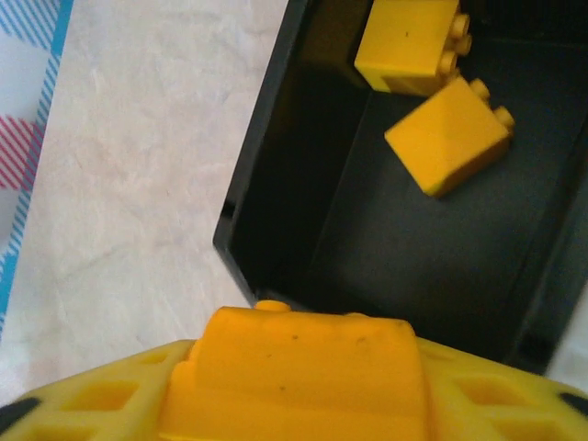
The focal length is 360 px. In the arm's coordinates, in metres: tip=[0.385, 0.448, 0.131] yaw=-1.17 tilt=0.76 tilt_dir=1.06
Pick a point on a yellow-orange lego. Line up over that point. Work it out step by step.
Yellow-orange lego: at (454, 135)
Going straight down, the gripper lands at: (295, 357)
Offset right in the image ≈ 0.034 m
Offset up in the image ≈ 0.075 m
Image right, in the arm's axes = (cos(yaw), sin(yaw)) = (cos(-1.17), sin(-1.17)) = (0.390, -0.921)
Image up, in the arm's axes = (-sin(yaw), cos(yaw)) = (0.921, 0.390)
Move = offset right × image right + offset up × image up = 0.034 × (0.390, -0.921) + 0.075 × (0.921, 0.390) = (0.082, -0.002) m
New position = tip + move = (0.385, 0.448) + (0.082, -0.002) = (0.467, 0.446) m
Distance to move = √(0.082² + (-0.002)²) = 0.082 m
Already lined up (within 0.02 m)? 0.082 ≥ 0.02, so no
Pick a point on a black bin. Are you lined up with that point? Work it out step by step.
Black bin: at (327, 229)
Going straight down, the gripper lands at: (295, 357)
Offset right in the image ≈ -0.040 m, after correcting for the viewing angle (in raw pixels, the point is right of the landing spot)
Offset up in the image ≈ 0.044 m
Image right, in the arm's axes = (cos(yaw), sin(yaw)) = (cos(-1.17), sin(-1.17)) = (0.390, -0.921)
Image up, in the arm's axes = (-sin(yaw), cos(yaw)) = (0.921, 0.390)
Move = offset right × image right + offset up × image up = -0.040 × (0.390, -0.921) + 0.044 × (0.921, 0.390) = (0.025, 0.054) m
New position = tip + move = (0.385, 0.448) + (0.025, 0.054) = (0.410, 0.502) m
Distance to move = √(0.025² + 0.054²) = 0.060 m
Lined up (within 0.02 m)? 0.060 ≥ 0.02, so no
